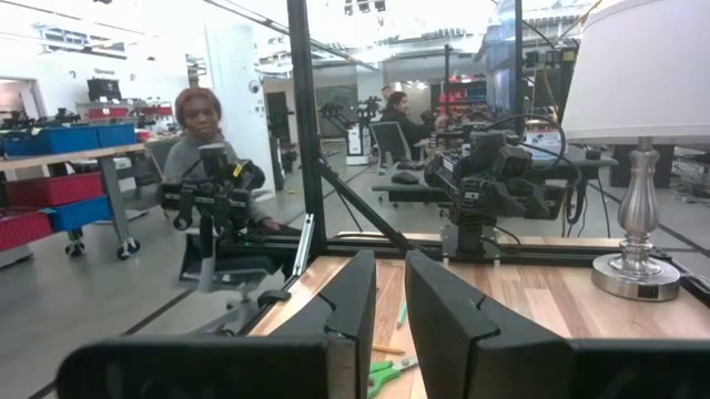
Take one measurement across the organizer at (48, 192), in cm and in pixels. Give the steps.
Physical size ≈ 20.2 cm
Opposite edges: (53, 177), (56, 204)
Size in pixels = √((56 − 53)² + (204 − 177)²) = 27 px
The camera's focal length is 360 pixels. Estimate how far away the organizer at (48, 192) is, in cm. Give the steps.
Distance = focal length × physical size ÷ size in pixels = 360 × 20.2 ÷ 27 = 269.3 cm
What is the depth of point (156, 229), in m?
4.068
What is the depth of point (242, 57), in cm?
452.4
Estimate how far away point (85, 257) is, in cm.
339.6
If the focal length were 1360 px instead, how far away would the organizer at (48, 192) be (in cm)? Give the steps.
Distance = focal length × physical size ÷ size in pixels = 1360 × 20.2 ÷ 27 = 1017.5 cm
